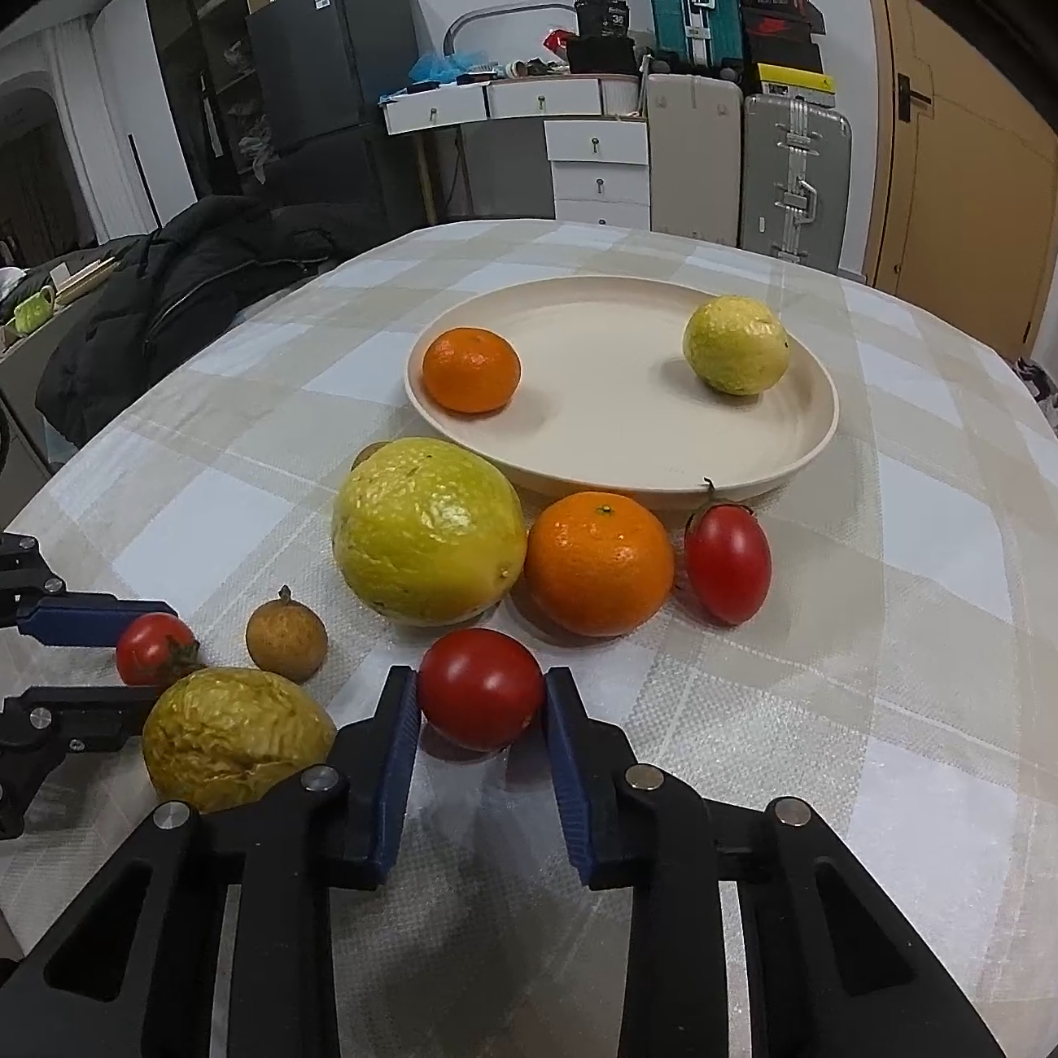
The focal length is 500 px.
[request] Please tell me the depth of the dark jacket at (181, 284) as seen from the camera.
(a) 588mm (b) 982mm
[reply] a
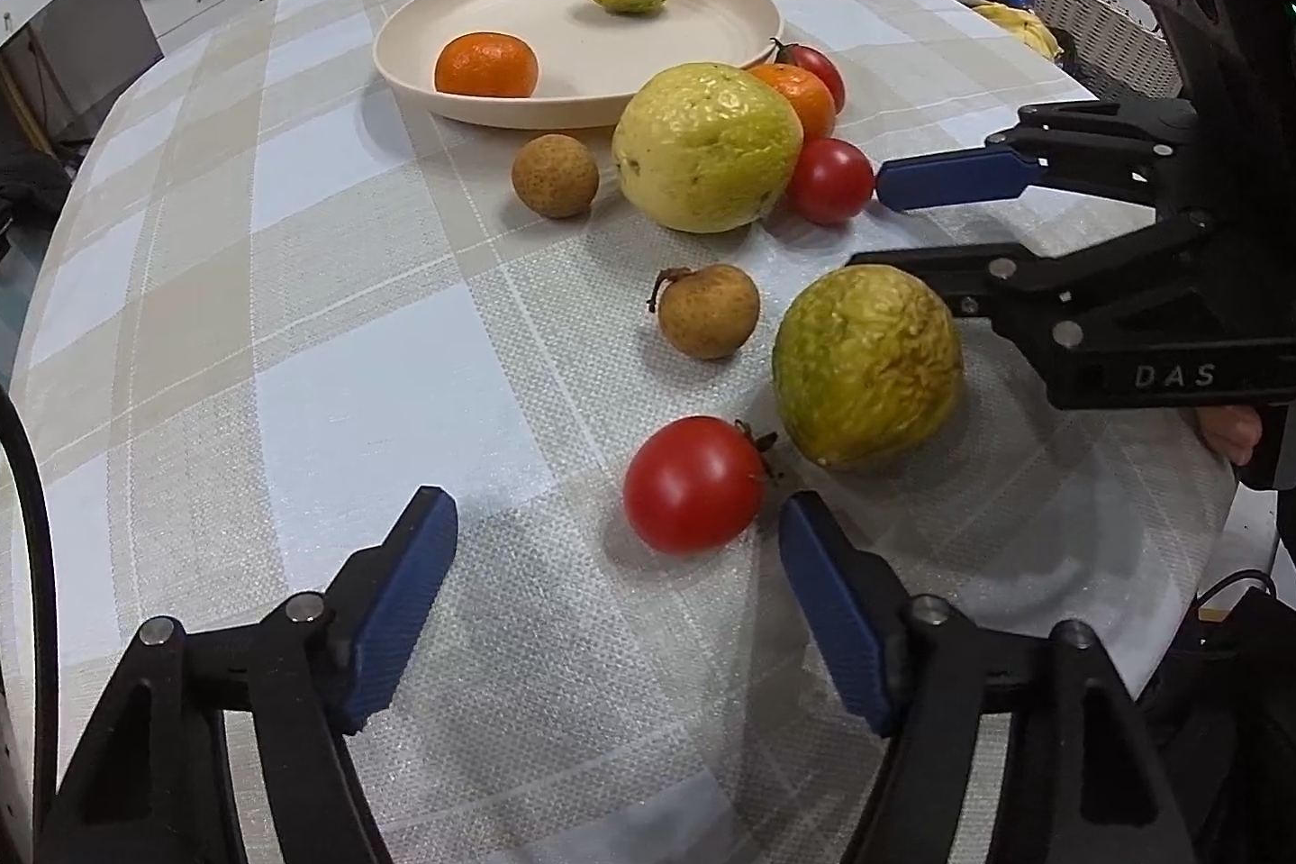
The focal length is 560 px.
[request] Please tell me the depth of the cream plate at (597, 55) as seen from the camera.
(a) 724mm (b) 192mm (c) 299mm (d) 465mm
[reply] c
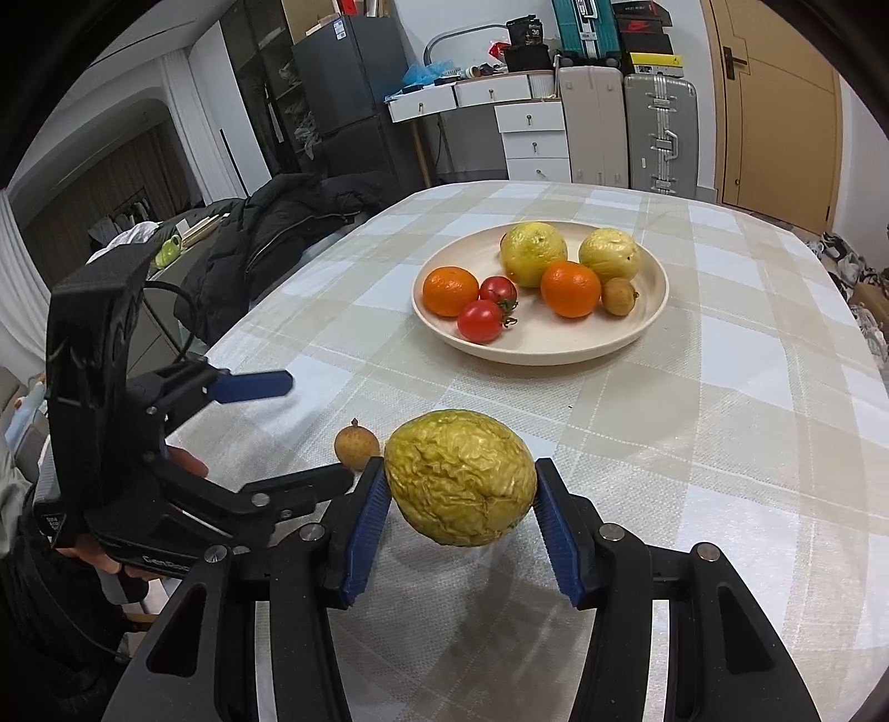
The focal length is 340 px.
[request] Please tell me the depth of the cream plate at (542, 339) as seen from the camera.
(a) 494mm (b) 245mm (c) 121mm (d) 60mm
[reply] b
